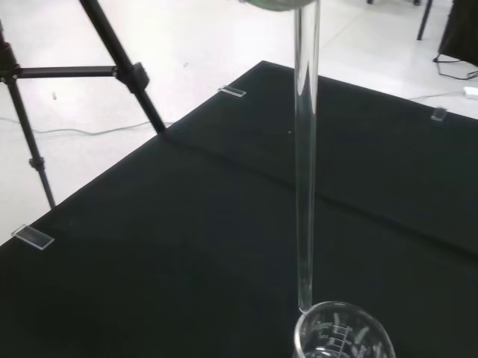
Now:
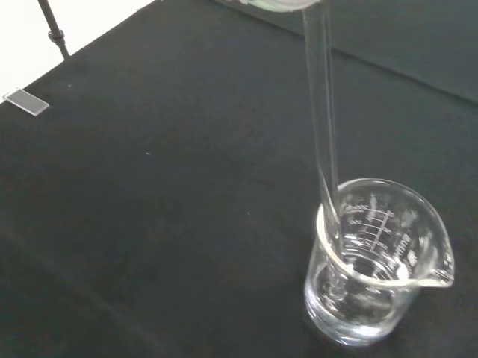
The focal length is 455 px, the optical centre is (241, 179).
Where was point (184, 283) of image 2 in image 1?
out of view
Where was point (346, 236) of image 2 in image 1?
[317, 349]
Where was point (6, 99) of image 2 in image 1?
[15, 235]
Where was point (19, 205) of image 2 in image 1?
[31, 333]
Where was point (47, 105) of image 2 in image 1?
[52, 240]
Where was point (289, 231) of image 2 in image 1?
[268, 346]
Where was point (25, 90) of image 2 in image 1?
[31, 227]
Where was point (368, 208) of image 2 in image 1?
[332, 324]
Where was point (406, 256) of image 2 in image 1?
out of view
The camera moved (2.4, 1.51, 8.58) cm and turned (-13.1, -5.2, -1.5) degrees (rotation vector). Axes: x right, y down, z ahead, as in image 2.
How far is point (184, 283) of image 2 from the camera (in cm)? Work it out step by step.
In image 1: out of view, so can't triangulate
Depth by eye ≈ 32.6 cm
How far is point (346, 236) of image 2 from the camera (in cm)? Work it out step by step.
In image 1: (317, 349)
Lens distortion: small
With the camera's turn undone = (317, 349) rotated by (13.1, 5.2, 1.5) degrees = (352, 242)
Parallax in x = 352 - 346 = 6 px, too small to triangulate
Depth by eye ≈ 30.0 cm
